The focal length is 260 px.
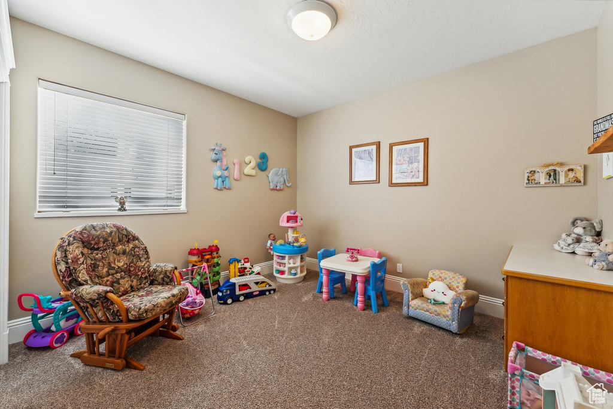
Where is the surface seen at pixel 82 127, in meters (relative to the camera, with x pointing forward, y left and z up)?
(2.47, 2.16, 0.74)

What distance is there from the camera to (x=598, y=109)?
2131mm

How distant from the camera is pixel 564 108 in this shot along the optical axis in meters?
2.31

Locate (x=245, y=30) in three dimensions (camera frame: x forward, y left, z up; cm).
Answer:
(225, 54, 152)

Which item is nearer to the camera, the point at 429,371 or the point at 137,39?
the point at 429,371

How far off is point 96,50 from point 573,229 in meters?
4.65

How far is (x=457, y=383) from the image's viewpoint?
167cm

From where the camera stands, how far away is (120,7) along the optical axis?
201cm

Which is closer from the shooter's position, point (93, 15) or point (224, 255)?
point (93, 15)

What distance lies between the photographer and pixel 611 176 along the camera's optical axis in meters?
1.77

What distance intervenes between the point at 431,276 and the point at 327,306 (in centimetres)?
120

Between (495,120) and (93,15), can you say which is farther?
(495,120)

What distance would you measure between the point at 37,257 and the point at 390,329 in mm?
3207

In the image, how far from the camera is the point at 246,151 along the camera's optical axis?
3820 mm

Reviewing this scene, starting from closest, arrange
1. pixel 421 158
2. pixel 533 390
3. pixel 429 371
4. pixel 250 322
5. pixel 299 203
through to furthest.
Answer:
pixel 533 390 → pixel 429 371 → pixel 250 322 → pixel 421 158 → pixel 299 203

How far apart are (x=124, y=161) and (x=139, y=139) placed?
0.30 meters

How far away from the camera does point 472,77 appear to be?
2783mm

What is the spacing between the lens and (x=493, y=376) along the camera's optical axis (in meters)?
1.72

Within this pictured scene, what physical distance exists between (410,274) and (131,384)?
2951mm

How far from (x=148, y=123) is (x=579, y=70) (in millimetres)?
4242

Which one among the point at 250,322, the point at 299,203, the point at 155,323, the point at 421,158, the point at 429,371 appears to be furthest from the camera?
the point at 299,203

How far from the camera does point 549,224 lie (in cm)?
238

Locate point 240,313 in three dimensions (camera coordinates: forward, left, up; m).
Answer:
(2.73, 0.70, -1.16)
